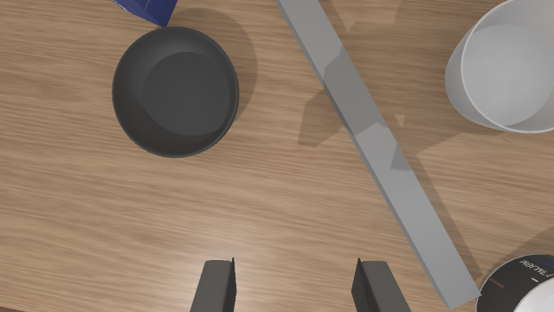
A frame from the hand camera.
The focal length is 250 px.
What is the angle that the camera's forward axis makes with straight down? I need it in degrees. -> 5
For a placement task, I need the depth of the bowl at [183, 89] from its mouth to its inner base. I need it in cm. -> 1.8
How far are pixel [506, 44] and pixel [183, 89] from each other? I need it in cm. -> 22.8
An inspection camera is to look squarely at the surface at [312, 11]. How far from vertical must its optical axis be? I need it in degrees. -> 0
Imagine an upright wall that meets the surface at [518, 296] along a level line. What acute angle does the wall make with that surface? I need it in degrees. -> 1
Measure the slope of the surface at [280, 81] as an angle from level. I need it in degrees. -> 0
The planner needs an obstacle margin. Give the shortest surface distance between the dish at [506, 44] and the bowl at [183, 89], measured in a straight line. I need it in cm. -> 13.8
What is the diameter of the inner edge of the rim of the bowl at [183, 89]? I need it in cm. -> 8.6
